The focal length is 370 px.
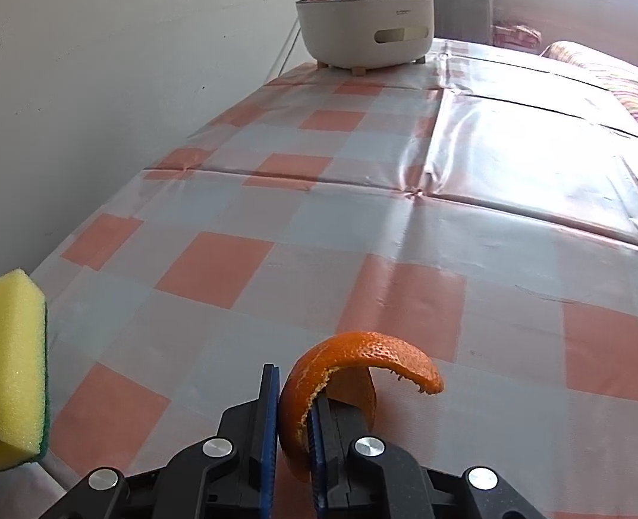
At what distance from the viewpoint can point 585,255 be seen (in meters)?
0.186

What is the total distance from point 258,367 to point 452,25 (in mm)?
2005

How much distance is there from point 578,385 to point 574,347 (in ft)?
0.071

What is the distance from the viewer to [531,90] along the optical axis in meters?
0.418

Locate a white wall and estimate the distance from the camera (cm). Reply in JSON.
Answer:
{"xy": [49, 47], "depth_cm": 32.7}

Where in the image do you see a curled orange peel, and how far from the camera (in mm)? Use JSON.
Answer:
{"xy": [345, 368], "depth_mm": 109}

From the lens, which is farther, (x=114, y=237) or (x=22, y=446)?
(x=114, y=237)

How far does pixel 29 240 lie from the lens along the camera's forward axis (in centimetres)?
37.9

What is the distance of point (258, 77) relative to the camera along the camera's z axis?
2.570 feet

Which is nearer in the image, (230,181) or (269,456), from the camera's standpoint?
(269,456)

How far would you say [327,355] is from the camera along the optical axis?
10.8cm

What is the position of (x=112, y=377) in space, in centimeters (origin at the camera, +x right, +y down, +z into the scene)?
(-10.4, 5.9, 15.7)

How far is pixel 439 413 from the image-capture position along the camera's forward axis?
5.18 inches

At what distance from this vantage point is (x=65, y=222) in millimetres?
431

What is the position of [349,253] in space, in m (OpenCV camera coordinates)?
(0.017, -0.003, 0.206)

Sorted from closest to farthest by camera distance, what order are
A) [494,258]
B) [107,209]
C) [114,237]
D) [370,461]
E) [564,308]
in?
[370,461] → [564,308] → [494,258] → [114,237] → [107,209]

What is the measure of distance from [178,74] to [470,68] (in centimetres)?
49.5

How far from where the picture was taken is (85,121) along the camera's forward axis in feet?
1.386

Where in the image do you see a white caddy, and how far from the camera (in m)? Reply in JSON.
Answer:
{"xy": [367, 31], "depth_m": 0.430}

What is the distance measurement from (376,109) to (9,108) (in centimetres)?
44.7
